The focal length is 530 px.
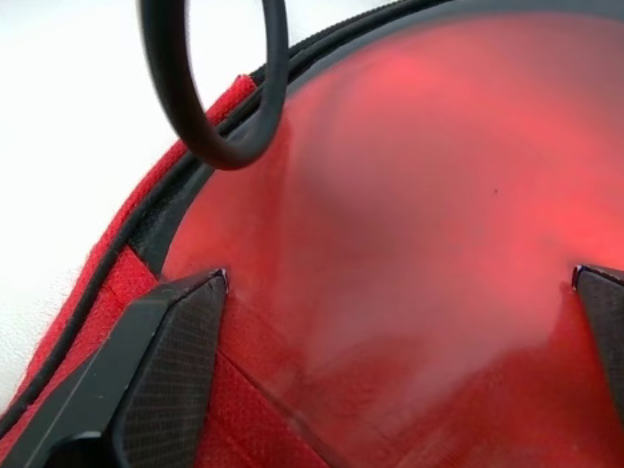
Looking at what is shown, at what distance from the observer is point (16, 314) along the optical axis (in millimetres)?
113

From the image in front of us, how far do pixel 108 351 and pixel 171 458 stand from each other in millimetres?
17

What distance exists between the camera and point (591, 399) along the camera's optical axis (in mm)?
89

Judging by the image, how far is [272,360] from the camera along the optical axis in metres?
0.098

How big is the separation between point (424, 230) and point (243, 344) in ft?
0.139

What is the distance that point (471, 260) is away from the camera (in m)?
0.103

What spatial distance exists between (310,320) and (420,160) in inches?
1.67

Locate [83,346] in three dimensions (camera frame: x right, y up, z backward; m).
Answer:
(-0.044, -0.022, -0.105)

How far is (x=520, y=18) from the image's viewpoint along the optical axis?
0.131 meters

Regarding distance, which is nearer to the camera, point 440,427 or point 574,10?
point 440,427

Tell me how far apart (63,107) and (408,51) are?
0.091 meters

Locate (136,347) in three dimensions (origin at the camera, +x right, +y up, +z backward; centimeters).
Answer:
(-2.3, -1.5, -7.0)

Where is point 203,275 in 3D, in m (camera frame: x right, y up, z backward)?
(-0.019, -0.007, -0.095)

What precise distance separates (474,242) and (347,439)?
0.046 m

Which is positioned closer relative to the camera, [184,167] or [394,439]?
[394,439]

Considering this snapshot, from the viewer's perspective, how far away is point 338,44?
136mm

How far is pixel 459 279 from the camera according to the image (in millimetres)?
101

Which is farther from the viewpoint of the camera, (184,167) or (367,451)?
(184,167)

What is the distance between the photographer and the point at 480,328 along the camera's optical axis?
0.097m

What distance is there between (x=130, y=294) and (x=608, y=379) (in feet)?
0.292

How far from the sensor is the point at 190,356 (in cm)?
8.2
